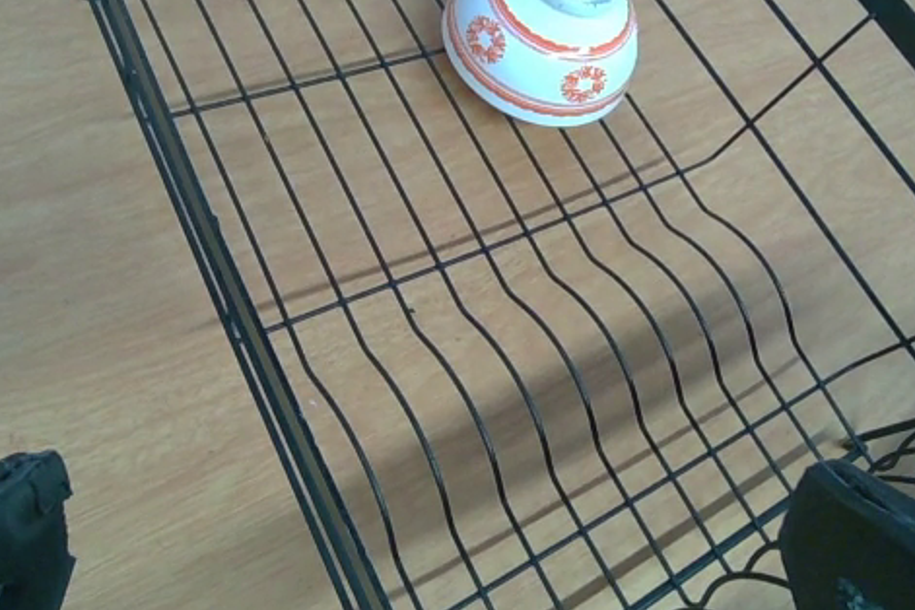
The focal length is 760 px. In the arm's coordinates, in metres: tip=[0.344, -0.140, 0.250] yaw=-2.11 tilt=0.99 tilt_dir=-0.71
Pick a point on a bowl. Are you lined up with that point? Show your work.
Bowl: at (537, 28)
Spot straight below the gripper: (269, 608)
Offset right in the image ≈ 0.098 m
Offset up in the image ≈ 0.264 m
Image right, in the arm's axes = (cos(yaw), sin(yaw)) = (cos(-2.11), sin(-2.11)) = (-0.513, -0.858)
Image up, in the arm's axes = (-sin(yaw), cos(yaw)) = (0.858, -0.513)
Move = offset right × image right + offset up × image up = 0.098 × (-0.513, -0.858) + 0.264 × (0.858, -0.513) = (0.176, -0.220) m
New position = tip + move = (0.344, -0.140) + (0.176, -0.220) = (0.520, -0.360) m
Distance to move = √(0.176² + (-0.220)²) = 0.282 m
Lined up (within 0.02 m)? 0.282 ≥ 0.02, so no
